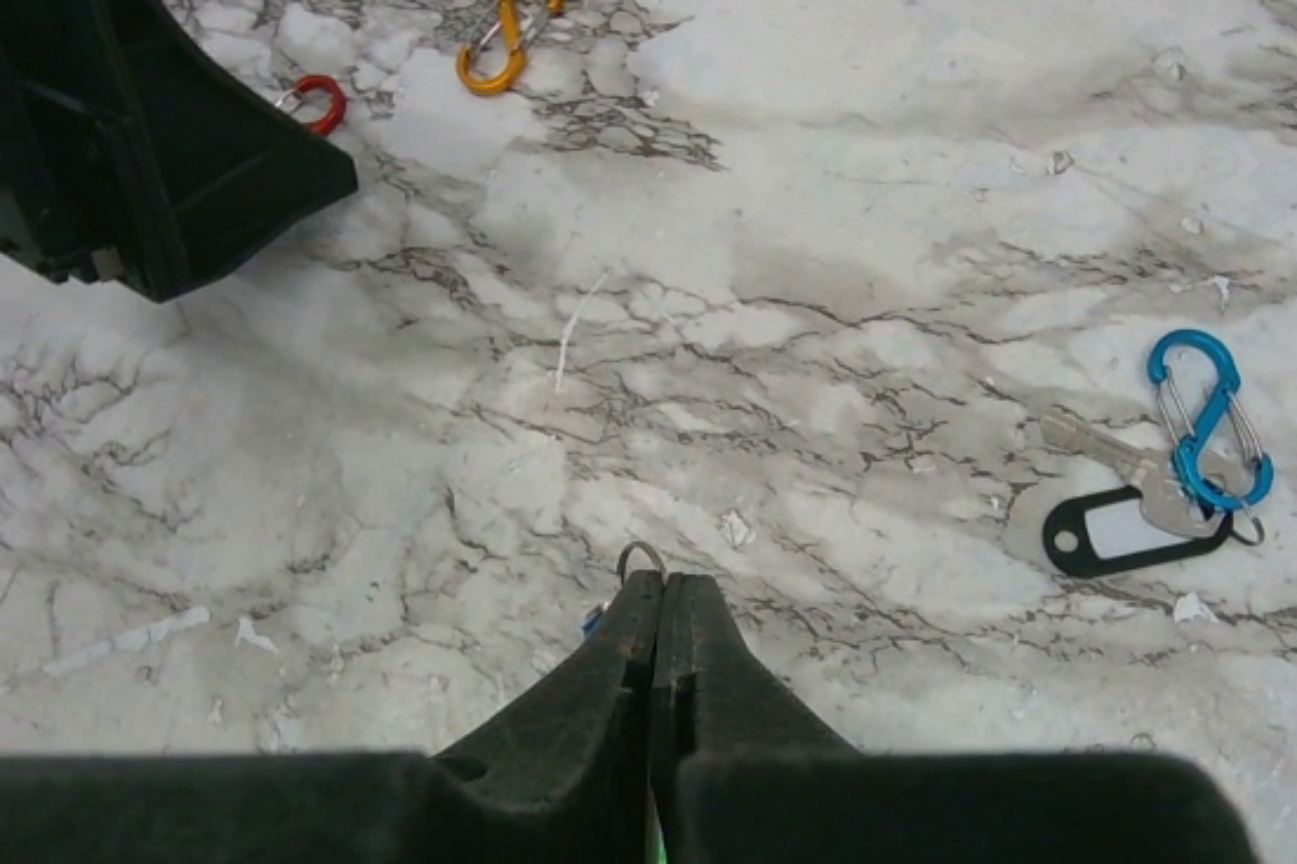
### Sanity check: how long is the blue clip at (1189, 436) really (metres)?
0.052 meters.

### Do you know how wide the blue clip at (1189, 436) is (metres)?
0.020 meters.

